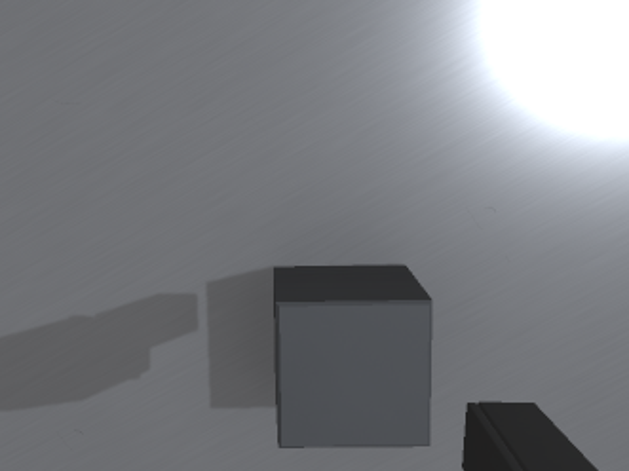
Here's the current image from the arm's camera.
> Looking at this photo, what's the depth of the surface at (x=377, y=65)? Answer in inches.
Relative to the camera, the surface at (x=377, y=65) sits at a depth of 9.5 inches.
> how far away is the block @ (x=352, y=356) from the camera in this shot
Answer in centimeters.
The z-distance from the camera to the block @ (x=352, y=356) is 21.5 centimeters.
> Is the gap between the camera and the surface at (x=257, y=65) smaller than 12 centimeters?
No
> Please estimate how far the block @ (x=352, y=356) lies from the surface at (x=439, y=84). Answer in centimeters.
A string stretched from the block @ (x=352, y=356) to the surface at (x=439, y=84) would measure 8.8 centimeters.
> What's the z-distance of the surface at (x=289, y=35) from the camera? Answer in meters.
In camera coordinates, the surface at (x=289, y=35) has a depth of 0.237 meters.
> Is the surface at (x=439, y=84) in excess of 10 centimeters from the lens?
Yes
